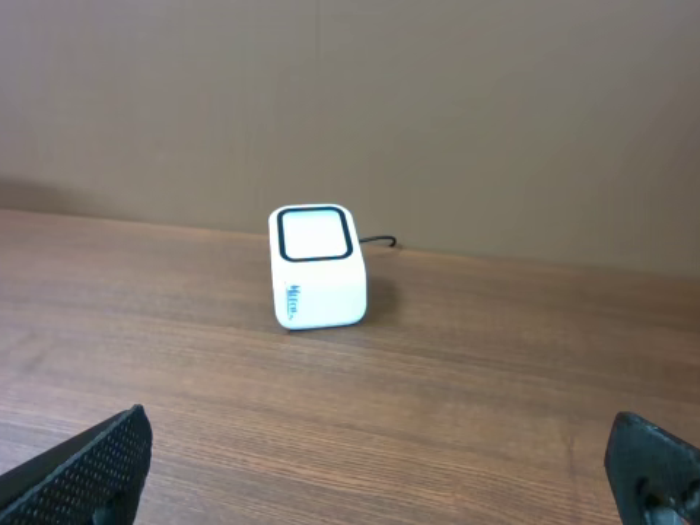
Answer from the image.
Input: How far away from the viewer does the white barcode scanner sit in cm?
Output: 46 cm
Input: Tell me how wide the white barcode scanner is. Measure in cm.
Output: 9 cm
